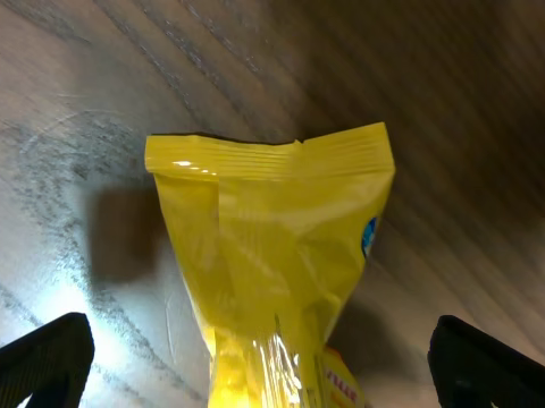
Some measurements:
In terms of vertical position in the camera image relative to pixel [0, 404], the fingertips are further up.
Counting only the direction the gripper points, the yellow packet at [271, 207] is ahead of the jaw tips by 1.0 cm.
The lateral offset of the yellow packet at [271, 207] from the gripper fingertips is 0.4 cm to the right.
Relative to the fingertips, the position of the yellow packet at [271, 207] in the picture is higher.
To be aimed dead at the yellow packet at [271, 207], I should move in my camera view up.
